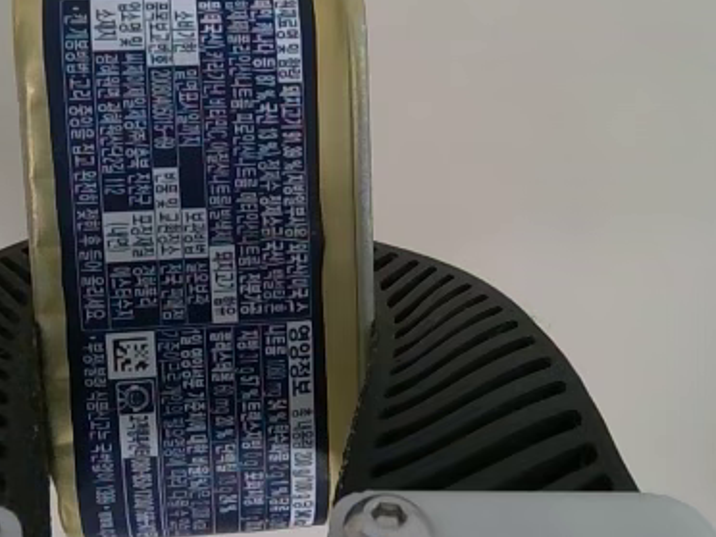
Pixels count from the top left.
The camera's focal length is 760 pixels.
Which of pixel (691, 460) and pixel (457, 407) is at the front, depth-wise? pixel (457, 407)
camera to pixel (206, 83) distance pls 9.6 centimeters
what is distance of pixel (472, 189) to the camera 23.2 centimeters
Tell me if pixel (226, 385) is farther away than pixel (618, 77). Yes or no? no
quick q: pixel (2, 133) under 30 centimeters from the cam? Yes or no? yes
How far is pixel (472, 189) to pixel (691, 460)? 14.1 centimeters
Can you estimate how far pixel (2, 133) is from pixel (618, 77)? 18.9 centimeters
